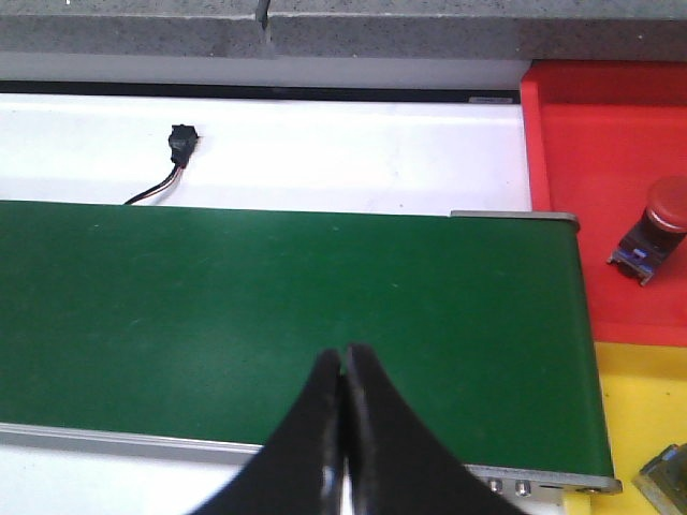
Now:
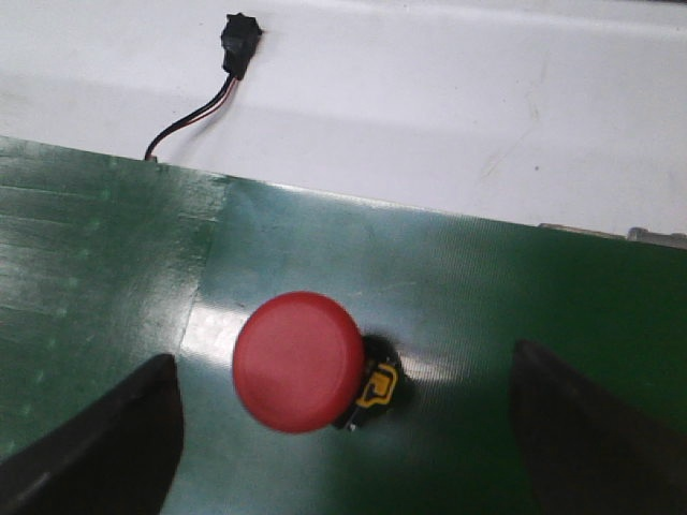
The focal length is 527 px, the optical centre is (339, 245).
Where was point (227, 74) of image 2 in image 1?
[173, 164]
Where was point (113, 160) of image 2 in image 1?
[96, 206]
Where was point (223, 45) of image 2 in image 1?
[170, 145]
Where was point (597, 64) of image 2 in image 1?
[430, 142]
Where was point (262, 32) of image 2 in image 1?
[199, 137]
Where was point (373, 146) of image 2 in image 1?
[286, 202]
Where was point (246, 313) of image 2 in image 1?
hidden
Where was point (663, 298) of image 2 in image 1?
[473, 245]
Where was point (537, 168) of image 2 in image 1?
[401, 205]
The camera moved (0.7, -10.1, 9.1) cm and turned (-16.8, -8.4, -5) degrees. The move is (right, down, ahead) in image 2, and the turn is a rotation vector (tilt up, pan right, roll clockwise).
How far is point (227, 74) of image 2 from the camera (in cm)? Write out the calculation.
Match in image 1: (173, 164)
Lens distortion: small
Without the rotation = (173, 164) rotated by (16.8, 8.4, 5) degrees = (258, -13)
Disparity in y = -13 - 74 = -87 px
Pixels from centre = -13 - 245 = -258 px
Depth = (focal length · move down - pixels from centre · move ahead) / disparity = (527 · (-10.1) - (-258) · 9.1) / (-87) = (-5322.7 - (-2347.8)) / (-87) = -2974.9 / (-87) = 34.2 cm
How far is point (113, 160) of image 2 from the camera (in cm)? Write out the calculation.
Match in image 1: (96, 206)
Lens distortion: small
Without the rotation = (96, 206) rotated by (16.8, 8.4, 5) degrees = (182, 30)
Disparity in y = 30 - 160 = -130 px
Pixels from centre = 30 - 245 = -215 px
Depth = (focal length · move down - pixels from centre · move ahead) / disparity = (527 · (-10.1) - (-215) · 9.1) / (-130) = (-5322.7 - (-1956.5)) / (-130) = -3366.2 / (-130) = 25.9 cm
